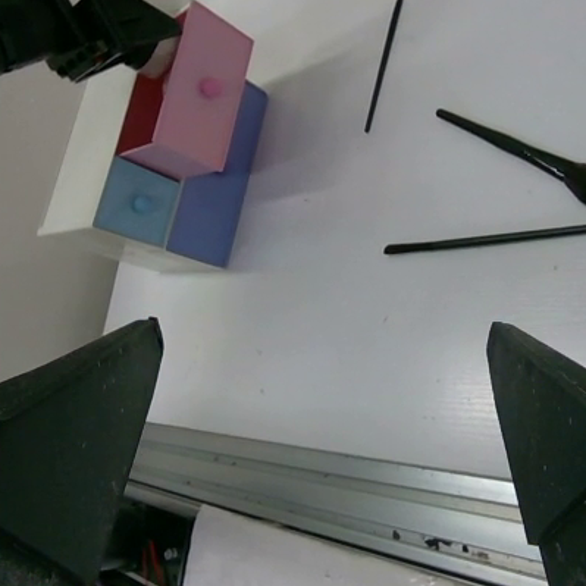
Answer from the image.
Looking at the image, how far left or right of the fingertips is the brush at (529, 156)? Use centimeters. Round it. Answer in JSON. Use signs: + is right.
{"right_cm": 14}

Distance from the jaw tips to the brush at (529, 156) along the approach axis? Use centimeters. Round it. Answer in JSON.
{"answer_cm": 24}

